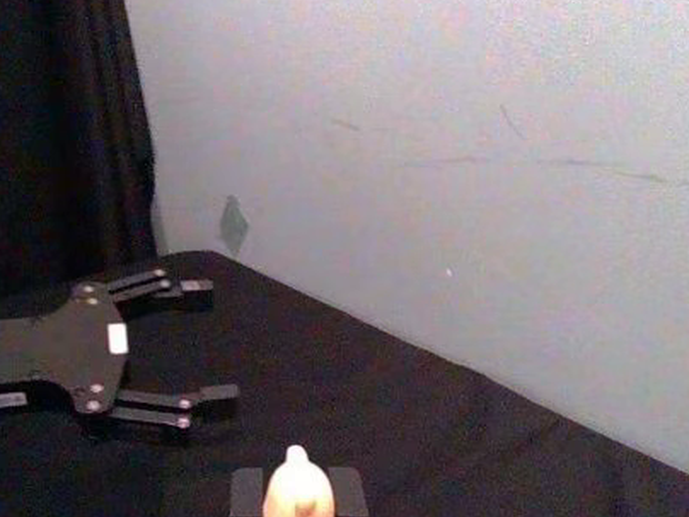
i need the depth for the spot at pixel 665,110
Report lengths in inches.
15.4 inches.
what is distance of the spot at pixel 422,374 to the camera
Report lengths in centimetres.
54.4 centimetres.
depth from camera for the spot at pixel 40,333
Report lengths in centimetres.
32.1 centimetres.
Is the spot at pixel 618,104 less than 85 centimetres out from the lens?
Yes.
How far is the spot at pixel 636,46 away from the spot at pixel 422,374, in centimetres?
27.6 centimetres.
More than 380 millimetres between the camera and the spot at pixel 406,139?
Yes.
